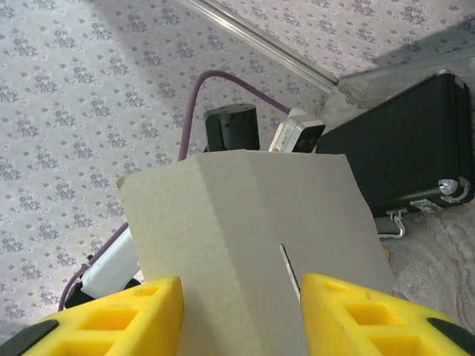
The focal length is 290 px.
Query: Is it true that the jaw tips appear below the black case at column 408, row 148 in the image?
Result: Yes.
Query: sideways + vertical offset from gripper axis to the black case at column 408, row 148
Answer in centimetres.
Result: You'd move 25.8 centimetres to the right and 7.3 centimetres down.
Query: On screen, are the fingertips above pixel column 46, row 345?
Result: Yes.
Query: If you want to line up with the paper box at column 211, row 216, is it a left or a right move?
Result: Going by the photo, left.
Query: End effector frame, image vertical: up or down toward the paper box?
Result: In the picture, up.
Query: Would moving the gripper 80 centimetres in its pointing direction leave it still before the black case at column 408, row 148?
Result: No.
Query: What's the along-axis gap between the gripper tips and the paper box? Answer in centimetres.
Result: Something like 2.1 centimetres.
